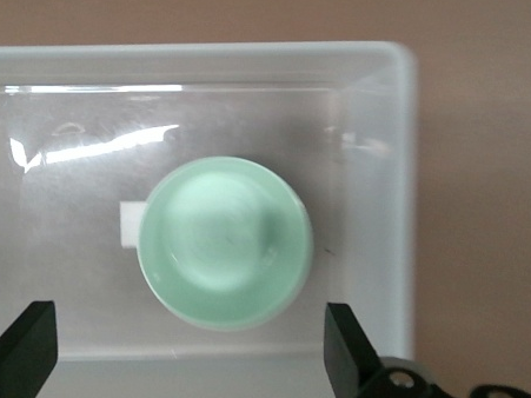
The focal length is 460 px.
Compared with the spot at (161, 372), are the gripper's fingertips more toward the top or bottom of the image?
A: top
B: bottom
A
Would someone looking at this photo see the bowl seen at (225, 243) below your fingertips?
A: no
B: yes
A
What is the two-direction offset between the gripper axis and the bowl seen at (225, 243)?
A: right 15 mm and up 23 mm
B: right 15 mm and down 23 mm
B
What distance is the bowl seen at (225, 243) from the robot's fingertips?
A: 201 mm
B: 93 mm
A
